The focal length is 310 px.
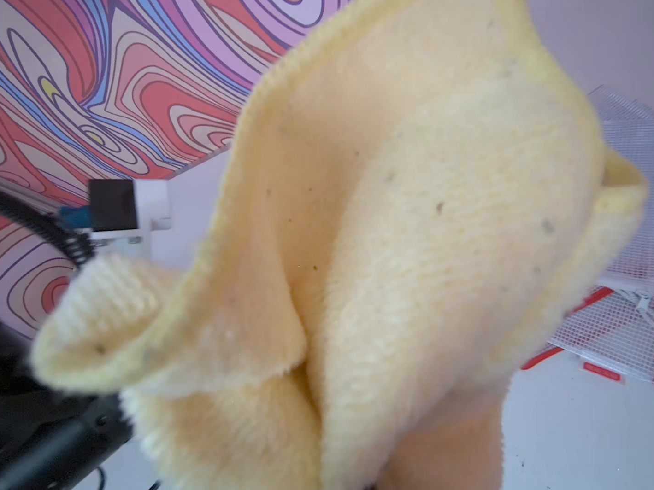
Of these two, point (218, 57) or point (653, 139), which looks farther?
point (218, 57)

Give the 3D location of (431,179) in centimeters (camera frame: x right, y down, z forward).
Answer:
(2.1, -1.2, 6.1)

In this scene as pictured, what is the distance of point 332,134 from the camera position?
0.232 ft

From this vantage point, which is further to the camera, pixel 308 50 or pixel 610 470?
pixel 610 470

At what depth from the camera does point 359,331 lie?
65 millimetres

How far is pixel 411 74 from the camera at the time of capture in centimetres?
6.5

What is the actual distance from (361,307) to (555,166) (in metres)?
0.043

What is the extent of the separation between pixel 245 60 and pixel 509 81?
557 mm

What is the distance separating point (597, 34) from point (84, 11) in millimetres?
707

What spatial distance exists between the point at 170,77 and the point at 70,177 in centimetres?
37.4

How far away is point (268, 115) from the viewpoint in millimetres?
69

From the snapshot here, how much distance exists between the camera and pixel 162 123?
23.85 inches

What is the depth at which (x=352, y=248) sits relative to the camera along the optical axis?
69 mm

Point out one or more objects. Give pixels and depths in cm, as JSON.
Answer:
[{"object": "cloth", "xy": [402, 226], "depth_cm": 6.1}]

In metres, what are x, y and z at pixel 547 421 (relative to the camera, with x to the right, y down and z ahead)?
(0.206, 0.153, 0.288)

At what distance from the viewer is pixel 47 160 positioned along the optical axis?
0.656 metres

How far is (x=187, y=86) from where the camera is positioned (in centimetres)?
54.9

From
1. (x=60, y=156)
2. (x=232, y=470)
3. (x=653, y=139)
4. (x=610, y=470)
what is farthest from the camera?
(x=60, y=156)
